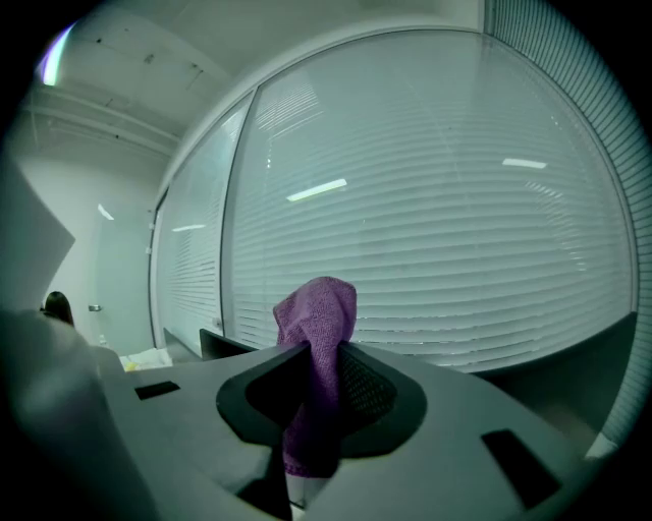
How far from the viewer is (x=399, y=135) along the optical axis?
242 millimetres

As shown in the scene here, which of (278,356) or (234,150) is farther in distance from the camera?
(234,150)

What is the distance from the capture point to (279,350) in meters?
0.089

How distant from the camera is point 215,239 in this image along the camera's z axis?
0.446m

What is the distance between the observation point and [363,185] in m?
0.269

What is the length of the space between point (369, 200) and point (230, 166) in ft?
1.777

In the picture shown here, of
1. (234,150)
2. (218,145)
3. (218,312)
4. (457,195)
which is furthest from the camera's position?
(218,145)

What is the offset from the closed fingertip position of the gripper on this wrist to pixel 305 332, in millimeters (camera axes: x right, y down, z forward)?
(-8, -2, 0)

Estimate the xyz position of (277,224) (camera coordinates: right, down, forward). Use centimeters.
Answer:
(-11.6, -9.2, 35.3)

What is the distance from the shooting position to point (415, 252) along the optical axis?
222mm

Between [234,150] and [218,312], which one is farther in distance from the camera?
[234,150]

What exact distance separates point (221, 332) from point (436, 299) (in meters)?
0.548

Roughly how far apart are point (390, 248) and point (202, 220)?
0.718m

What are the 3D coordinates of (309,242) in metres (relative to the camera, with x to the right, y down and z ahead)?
(-0.035, -0.041, 0.310)

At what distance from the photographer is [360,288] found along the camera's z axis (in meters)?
0.256

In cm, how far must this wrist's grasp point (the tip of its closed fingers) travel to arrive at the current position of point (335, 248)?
19.4

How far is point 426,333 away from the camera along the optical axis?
0.203 metres

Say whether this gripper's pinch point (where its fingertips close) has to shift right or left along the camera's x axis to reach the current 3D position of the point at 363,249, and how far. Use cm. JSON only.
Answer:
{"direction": "right", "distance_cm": 7.0}

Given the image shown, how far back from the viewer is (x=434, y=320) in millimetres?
200

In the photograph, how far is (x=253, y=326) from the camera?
360 millimetres

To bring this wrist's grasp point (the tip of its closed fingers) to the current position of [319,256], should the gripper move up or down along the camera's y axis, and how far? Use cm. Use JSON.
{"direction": "up", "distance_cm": 6.5}

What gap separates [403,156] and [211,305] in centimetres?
66.7

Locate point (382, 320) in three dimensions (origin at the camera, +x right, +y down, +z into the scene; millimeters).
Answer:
(92, 93, 235)

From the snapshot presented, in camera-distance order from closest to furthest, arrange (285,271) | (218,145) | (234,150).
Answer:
(285,271) → (234,150) → (218,145)

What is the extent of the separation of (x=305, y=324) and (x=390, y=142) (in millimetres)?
350

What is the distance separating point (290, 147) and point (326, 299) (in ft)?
1.465

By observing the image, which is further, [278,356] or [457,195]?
[457,195]
